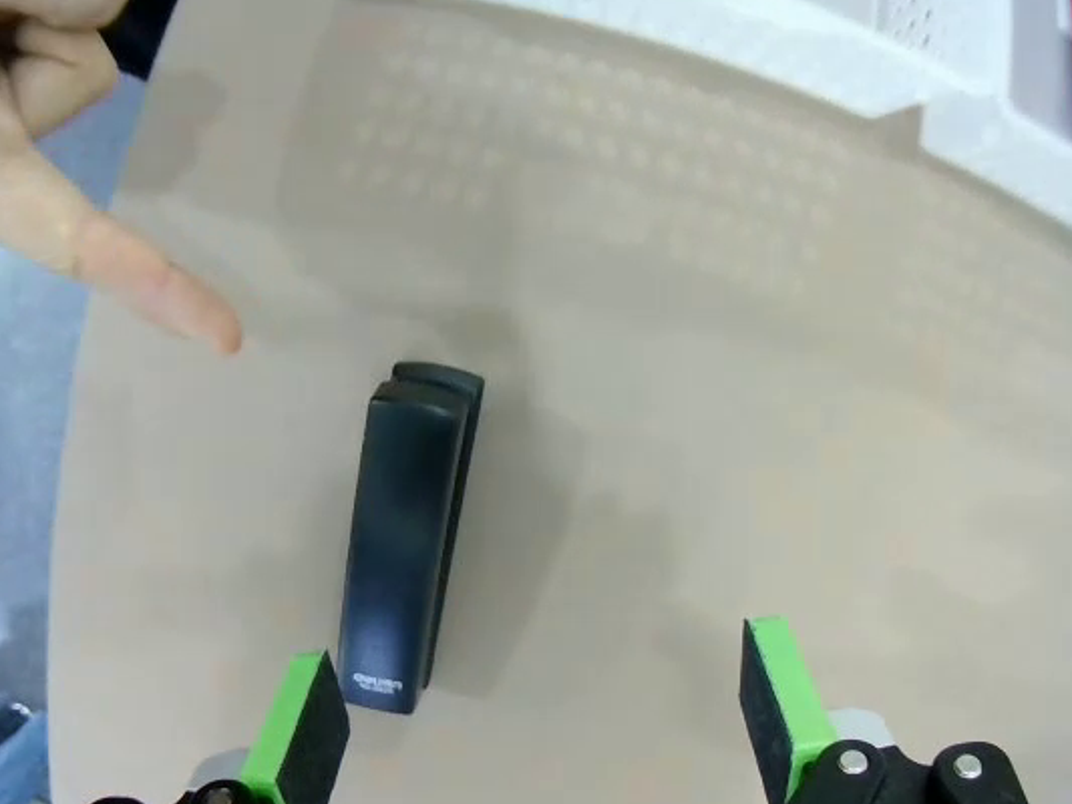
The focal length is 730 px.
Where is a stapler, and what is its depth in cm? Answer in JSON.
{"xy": [409, 539], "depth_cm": 21.5}
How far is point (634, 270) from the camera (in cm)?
25.0
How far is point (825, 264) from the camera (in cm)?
24.6
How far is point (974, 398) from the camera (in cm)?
24.8
